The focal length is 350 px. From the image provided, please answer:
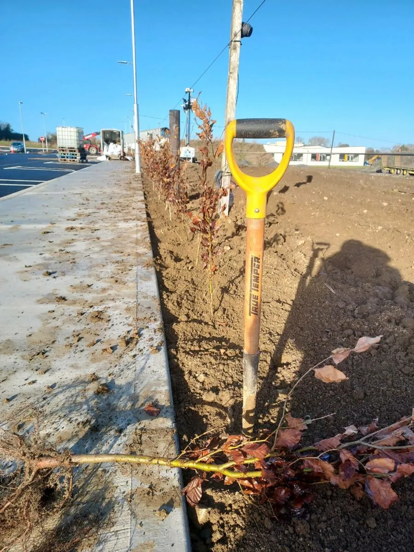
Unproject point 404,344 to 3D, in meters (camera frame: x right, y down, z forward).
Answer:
(1.54, 0.53, 2.73)

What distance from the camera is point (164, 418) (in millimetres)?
1974

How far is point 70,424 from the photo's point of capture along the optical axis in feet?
6.34

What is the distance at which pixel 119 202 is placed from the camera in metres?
8.75

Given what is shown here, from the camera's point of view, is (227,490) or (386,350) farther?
(386,350)

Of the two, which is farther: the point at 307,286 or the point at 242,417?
the point at 307,286

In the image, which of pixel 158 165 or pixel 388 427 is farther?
pixel 158 165

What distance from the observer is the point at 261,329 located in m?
3.01

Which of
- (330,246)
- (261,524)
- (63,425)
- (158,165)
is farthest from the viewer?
(158,165)

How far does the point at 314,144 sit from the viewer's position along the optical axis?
3894 centimetres

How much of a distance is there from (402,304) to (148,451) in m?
2.83

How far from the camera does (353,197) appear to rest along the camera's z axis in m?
7.68

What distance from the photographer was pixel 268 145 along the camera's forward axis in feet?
109

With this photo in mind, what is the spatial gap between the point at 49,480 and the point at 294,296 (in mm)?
2656

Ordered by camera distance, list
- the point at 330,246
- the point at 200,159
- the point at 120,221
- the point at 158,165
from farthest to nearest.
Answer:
the point at 158,165 > the point at 120,221 > the point at 330,246 > the point at 200,159

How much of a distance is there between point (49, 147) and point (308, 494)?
75381 mm

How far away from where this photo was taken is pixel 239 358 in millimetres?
2654

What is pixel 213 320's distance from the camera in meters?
3.21

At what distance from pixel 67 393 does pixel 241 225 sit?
4.23 meters

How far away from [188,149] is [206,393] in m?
15.5

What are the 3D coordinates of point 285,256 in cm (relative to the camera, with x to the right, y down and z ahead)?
(101, -25, 454)

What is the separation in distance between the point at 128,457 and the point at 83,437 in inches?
15.0

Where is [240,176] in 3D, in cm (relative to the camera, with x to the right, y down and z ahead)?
(15, -45, 158)
